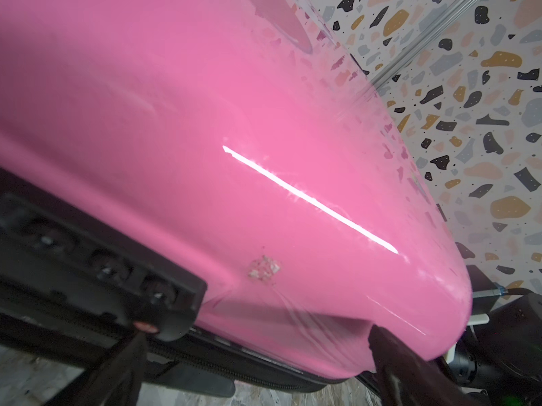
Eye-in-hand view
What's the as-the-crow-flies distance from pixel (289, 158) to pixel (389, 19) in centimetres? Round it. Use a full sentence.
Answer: A straight line from pixel (289, 158) to pixel (389, 19) would be 77 cm long.
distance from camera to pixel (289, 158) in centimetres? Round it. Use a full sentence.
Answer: The camera's distance to pixel (289, 158) comes out to 7 cm.
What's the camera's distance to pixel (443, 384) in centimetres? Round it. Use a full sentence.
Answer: The estimated depth of pixel (443, 384) from the camera is 6 cm.
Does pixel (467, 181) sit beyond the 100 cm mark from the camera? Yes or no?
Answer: no
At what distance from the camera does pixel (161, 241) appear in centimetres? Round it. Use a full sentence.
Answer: In camera coordinates, pixel (161, 241) has a depth of 7 cm.
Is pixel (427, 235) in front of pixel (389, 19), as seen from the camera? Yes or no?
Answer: yes
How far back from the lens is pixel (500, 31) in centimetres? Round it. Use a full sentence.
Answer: The depth of pixel (500, 31) is 62 cm.
